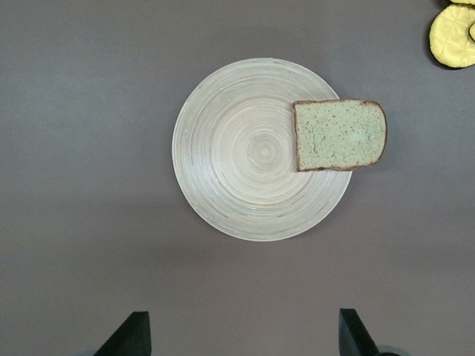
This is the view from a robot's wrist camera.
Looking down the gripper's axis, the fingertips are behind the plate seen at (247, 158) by 16 inches.
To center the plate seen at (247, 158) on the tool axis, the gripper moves 1 inch to the left and 4 inches up.
